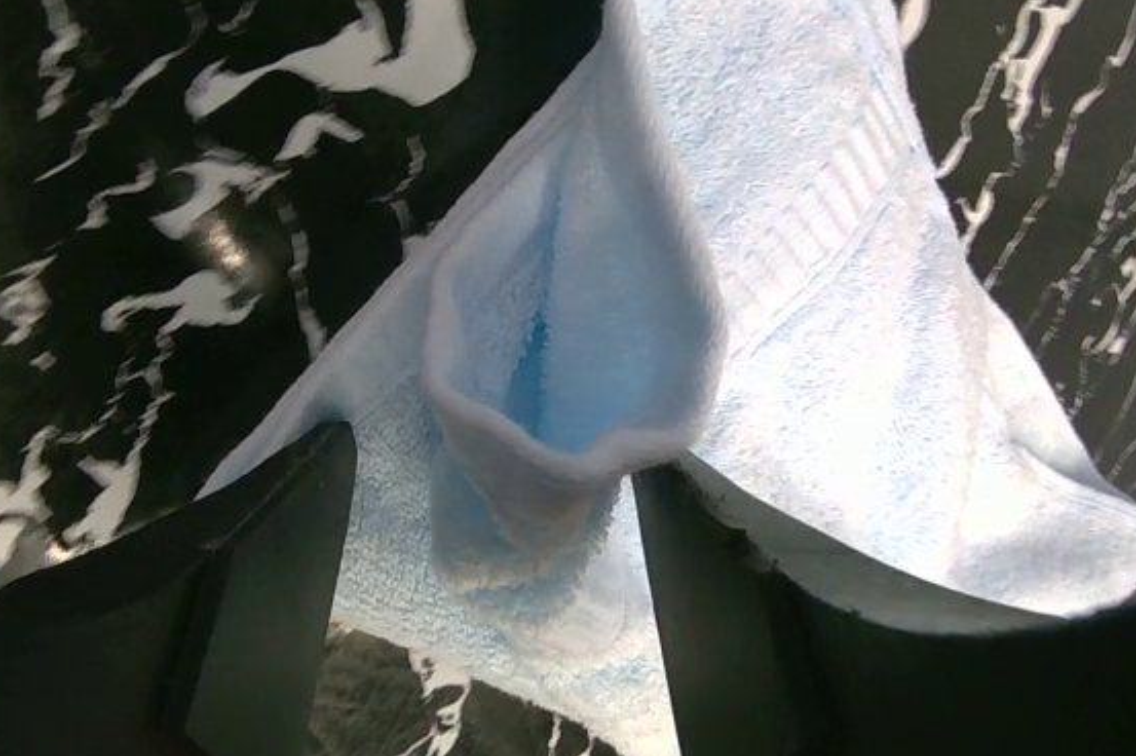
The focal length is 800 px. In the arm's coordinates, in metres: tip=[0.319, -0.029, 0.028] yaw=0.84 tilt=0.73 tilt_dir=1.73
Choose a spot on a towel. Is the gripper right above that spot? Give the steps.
Towel: at (568, 337)
Going straight down, the gripper lands at: (489, 454)
Offset right in the image ~ 0.015 m
Offset up in the image ~ 0.020 m
Image right, in the arm's axes = (cos(yaw), sin(yaw)) = (cos(0.84), sin(0.84)) = (0.667, 0.745)
Image up, in the arm's axes = (-sin(yaw), cos(yaw)) = (-0.745, 0.667)
Move = offset right * image right + offset up * image up = 0.015 * (0.667, 0.745) + 0.020 * (-0.745, 0.667) = (-0.005, 0.025) m
New position = tip + move = (0.319, -0.029) + (-0.005, 0.025) = (0.314, -0.004) m
Length of the move = sqrt((-0.005)**2 + 0.025**2) = 0.025 m
Lined up (within 0.02 m)? 0.025 >= 0.02, so no
